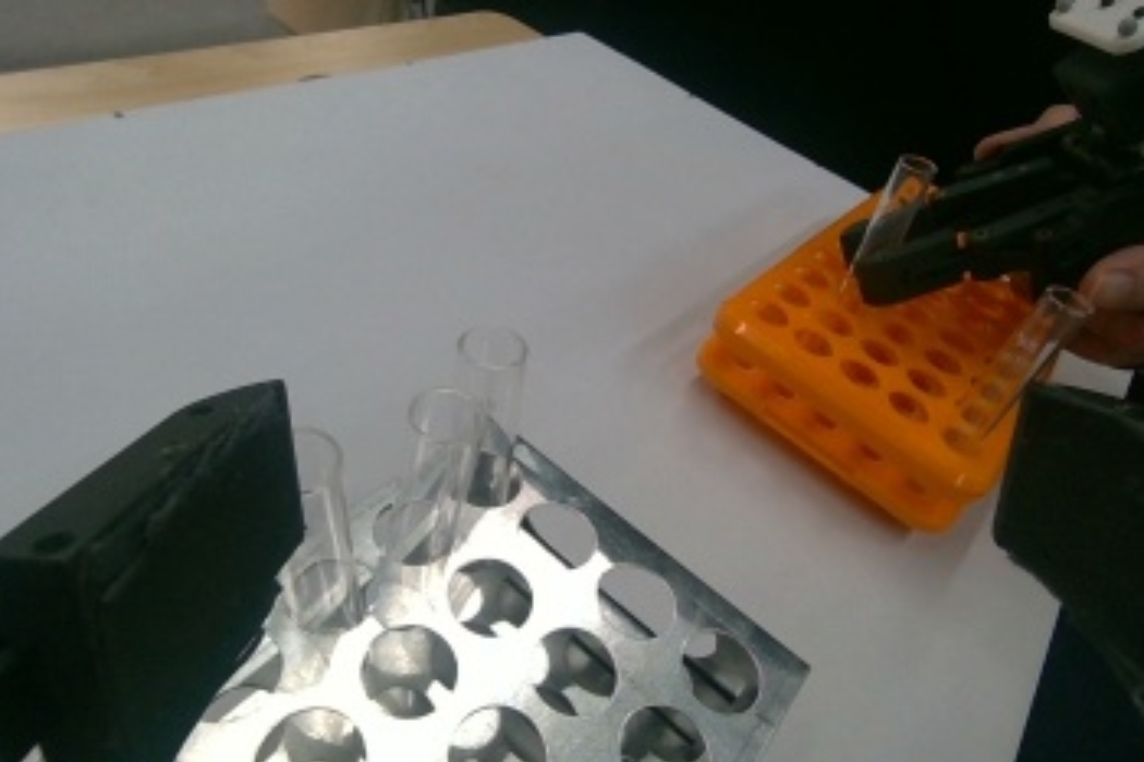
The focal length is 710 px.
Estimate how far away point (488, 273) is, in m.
0.35
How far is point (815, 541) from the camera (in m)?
0.28
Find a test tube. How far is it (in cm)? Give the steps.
Pixel: (1060, 312)
Edges: (955, 446), (1075, 291)
Size in the image = √((1075 − 955)² + (446 − 291)²) = 196 px
Actual size ≈ 6.9 cm
Depth = focal length × actual size / size in the image = 710 × 6.9 / 196 = 25.0 cm
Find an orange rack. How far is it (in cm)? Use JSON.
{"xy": [848, 371], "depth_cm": 29.3}
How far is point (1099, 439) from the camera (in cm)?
7.5
